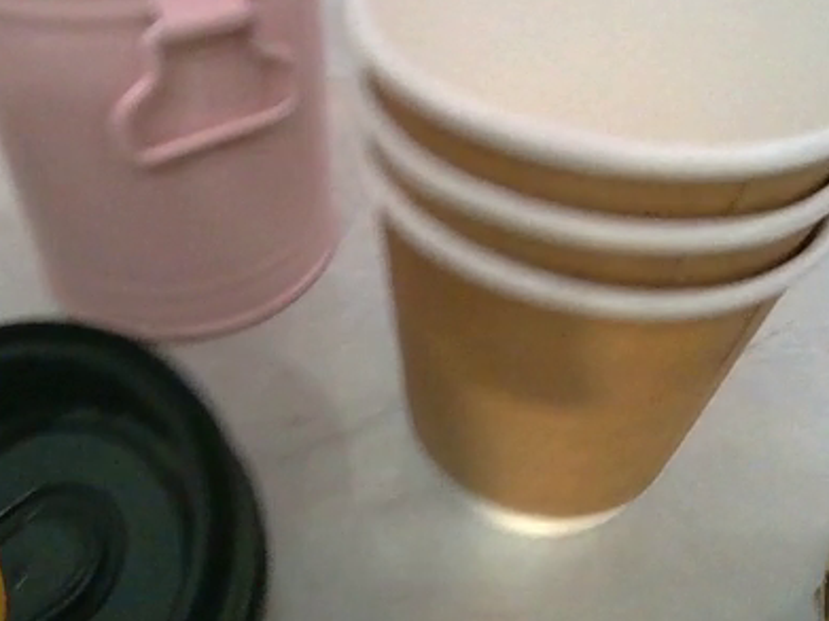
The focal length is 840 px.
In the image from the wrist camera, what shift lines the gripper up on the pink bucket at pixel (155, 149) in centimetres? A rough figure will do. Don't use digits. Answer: Six centimetres to the left / one centimetre up.
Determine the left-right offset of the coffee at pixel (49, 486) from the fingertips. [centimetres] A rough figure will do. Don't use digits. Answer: Seven centimetres to the left.
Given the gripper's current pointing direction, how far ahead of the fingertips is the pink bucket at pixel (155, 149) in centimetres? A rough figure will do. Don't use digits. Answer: Eleven centimetres.
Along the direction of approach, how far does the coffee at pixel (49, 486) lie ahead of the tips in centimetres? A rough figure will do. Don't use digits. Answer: Six centimetres.
